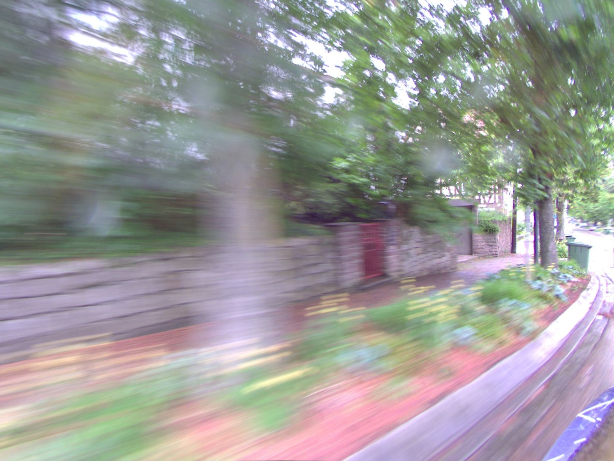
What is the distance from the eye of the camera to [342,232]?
847 cm

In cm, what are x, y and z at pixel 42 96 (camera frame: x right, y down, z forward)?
(-133, -64, 183)

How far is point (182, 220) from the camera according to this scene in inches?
243

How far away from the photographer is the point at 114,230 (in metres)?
4.75

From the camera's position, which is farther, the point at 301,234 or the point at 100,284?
the point at 301,234

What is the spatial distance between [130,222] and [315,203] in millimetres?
7005

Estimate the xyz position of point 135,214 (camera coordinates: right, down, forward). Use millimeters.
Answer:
(-2261, -196, 4901)

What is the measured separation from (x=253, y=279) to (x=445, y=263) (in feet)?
28.2

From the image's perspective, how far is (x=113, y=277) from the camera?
4792 millimetres

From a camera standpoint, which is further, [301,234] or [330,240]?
[330,240]

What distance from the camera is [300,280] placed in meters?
7.44

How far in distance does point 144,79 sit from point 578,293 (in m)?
9.08

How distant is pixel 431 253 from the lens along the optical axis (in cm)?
1218

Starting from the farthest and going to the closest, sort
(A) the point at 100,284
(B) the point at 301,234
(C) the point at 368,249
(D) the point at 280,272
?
(C) the point at 368,249
(B) the point at 301,234
(D) the point at 280,272
(A) the point at 100,284

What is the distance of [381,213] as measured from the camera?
12349 mm

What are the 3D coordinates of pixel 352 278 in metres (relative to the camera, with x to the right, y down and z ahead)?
(1.02, 1.04, 8.69)

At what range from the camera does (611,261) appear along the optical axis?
17.7 m

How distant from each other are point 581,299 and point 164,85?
27.8ft

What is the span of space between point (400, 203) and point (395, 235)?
152cm

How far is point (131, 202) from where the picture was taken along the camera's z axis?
4.71 m

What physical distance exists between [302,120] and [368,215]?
853 centimetres

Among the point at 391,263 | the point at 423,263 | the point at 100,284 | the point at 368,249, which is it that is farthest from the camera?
the point at 423,263

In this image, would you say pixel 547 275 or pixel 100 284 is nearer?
pixel 100 284
